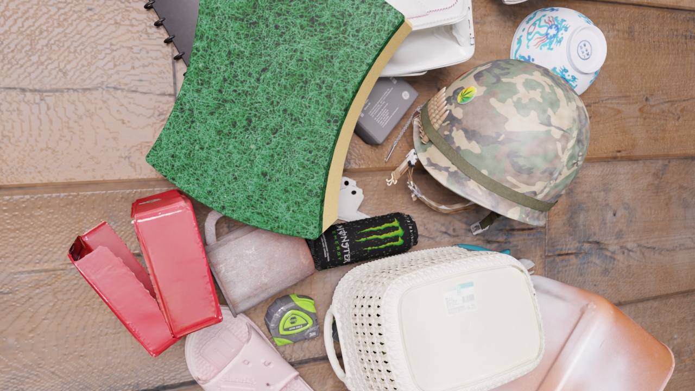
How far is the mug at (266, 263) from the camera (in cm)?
56.6
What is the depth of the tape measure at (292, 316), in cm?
62.1
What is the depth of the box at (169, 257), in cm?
50.4
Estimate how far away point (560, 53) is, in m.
0.674
